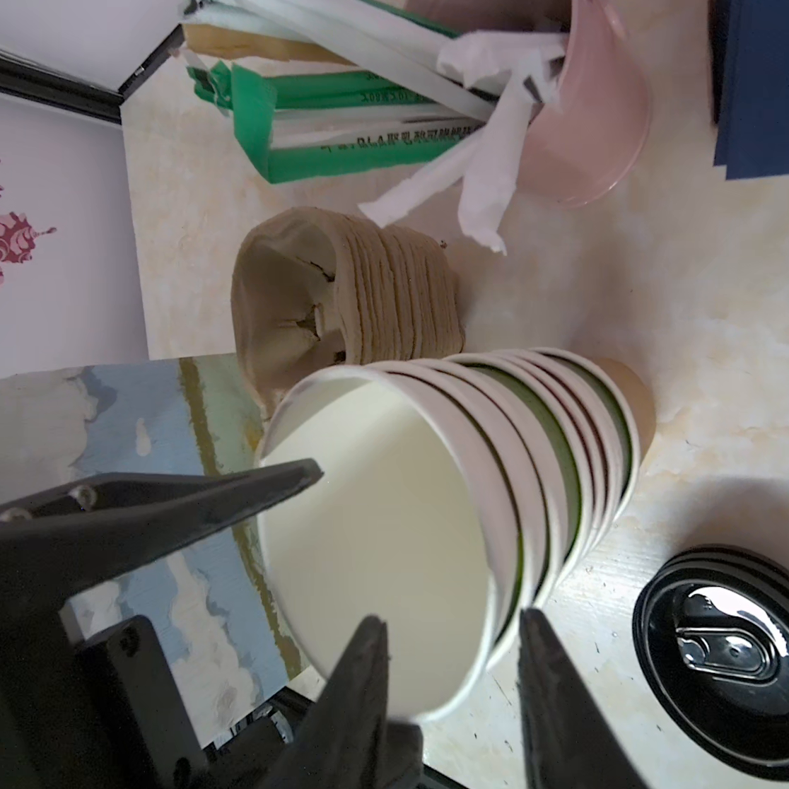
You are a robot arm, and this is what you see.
<question>State the distance between the gripper fingertips and the lid. Tell me briefly.</question>
<answer>The distance from the fingertips to the lid is 21.9 cm.</answer>
